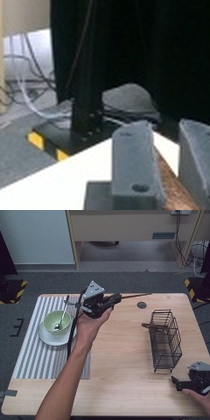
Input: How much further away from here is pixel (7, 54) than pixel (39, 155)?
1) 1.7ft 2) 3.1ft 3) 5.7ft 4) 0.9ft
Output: 1
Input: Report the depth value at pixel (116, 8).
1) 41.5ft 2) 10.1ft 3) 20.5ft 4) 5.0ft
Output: 4
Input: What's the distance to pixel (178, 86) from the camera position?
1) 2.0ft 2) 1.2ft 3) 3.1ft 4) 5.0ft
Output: 4
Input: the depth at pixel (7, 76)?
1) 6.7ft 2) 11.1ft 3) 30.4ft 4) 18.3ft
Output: 1
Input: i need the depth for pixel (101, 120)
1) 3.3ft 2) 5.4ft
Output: 2
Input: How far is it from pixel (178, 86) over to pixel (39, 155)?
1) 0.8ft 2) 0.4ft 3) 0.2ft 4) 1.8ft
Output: 4
